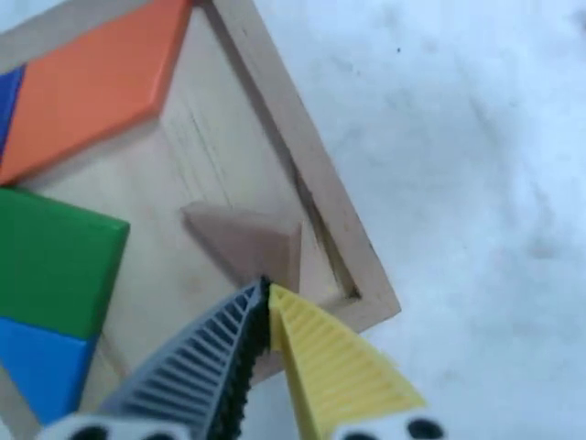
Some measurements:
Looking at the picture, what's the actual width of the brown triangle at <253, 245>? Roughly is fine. 1 inch
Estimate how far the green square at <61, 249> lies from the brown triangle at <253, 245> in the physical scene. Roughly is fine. 2 inches
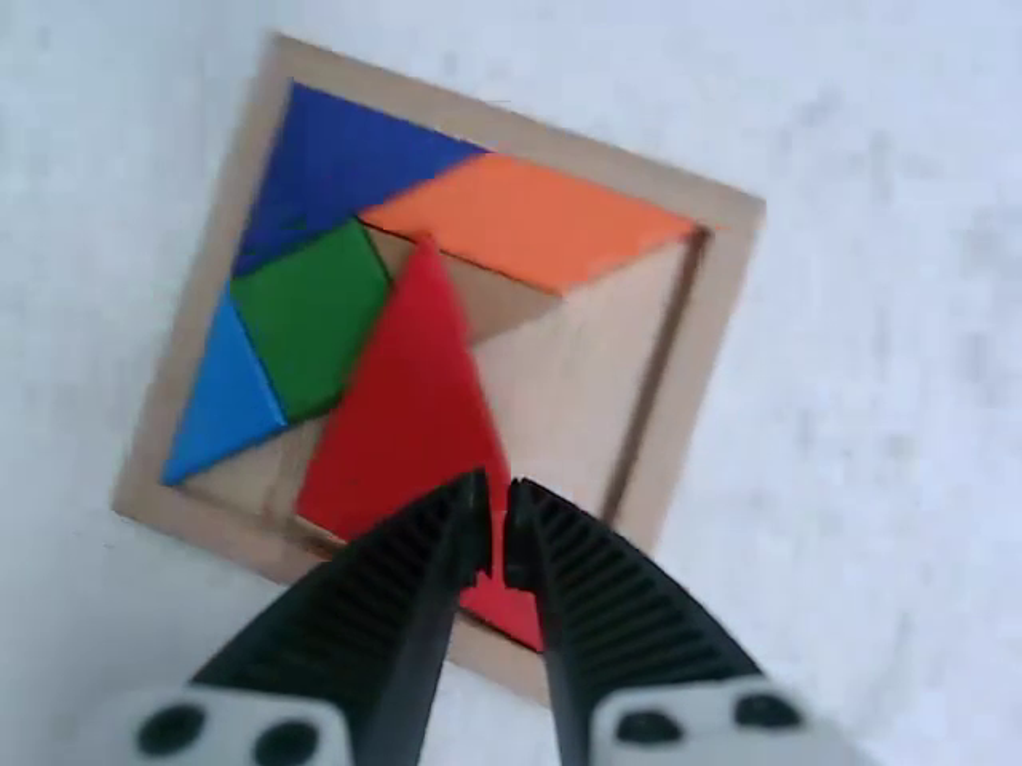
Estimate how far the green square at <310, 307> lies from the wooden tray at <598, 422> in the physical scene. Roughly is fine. 3 inches
